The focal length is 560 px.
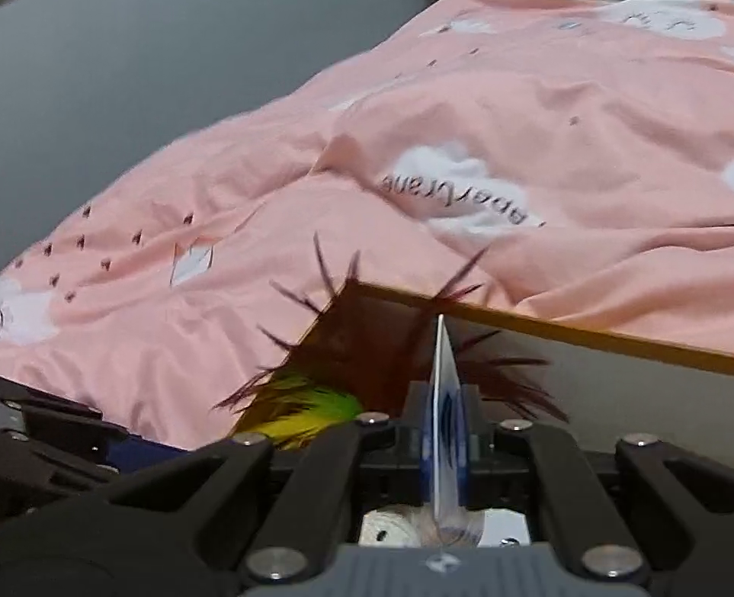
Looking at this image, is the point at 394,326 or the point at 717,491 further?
the point at 394,326

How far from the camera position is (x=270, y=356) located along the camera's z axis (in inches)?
14.66

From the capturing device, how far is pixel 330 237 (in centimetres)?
48.8

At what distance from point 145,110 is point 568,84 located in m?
1.27

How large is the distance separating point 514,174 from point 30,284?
53.8 centimetres

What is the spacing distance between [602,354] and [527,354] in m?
0.04

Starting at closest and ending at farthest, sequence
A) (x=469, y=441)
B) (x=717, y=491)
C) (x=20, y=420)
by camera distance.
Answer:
(x=717, y=491) < (x=469, y=441) < (x=20, y=420)

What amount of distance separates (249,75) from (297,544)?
1.79 metres

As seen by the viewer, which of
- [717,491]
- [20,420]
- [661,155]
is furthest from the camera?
[661,155]

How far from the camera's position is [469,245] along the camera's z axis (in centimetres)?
49.2

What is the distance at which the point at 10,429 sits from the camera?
0.631 ft

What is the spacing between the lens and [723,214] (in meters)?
0.42

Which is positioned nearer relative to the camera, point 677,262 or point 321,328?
point 321,328

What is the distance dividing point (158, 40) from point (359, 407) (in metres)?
1.46

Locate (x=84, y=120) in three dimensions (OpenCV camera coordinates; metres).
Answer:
(-0.762, -0.450, 1.332)

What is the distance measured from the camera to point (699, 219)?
423 millimetres

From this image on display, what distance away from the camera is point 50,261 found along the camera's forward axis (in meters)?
0.61

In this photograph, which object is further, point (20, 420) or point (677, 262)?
point (677, 262)

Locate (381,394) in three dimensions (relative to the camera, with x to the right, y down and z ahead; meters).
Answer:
(0.007, 0.052, 0.309)

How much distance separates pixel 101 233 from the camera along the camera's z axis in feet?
2.07

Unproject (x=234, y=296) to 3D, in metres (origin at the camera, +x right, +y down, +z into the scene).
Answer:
(-0.103, -0.001, 0.437)

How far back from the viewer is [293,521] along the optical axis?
0.07m

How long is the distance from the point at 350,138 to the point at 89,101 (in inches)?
42.81
